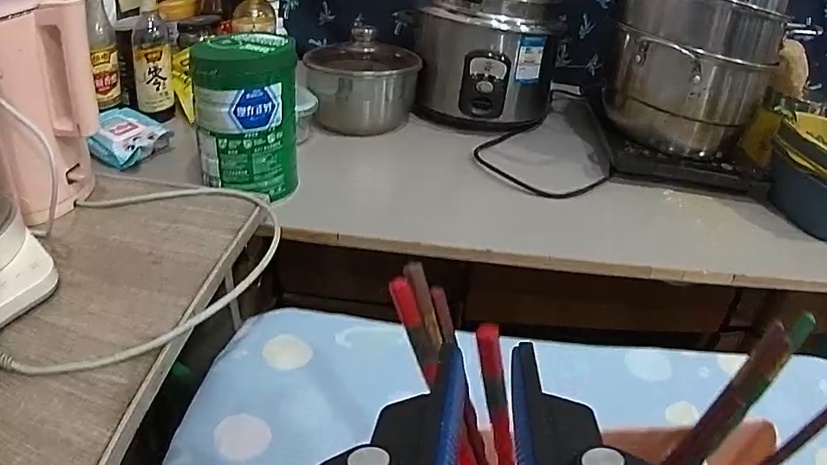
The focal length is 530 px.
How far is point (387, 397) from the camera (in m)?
0.433
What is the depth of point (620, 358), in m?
0.508
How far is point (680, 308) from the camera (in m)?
0.765
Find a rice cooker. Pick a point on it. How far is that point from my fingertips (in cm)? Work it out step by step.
Where the fingertips would meet: at (486, 357), depth ≈ 13.1 cm
Rice cooker: at (487, 30), depth ≈ 76.5 cm
Ahead = object depth − fingertip depth = 76.5 − 13.1 = 63.4 cm
Right of the fingertips ≈ 0.1 cm
Down from the fingertips ≈ -31.6 cm
Distance = √(ahead² + right² + down²) = √(63.4² + 0.1² + (-31.6)²) = 70.8 cm
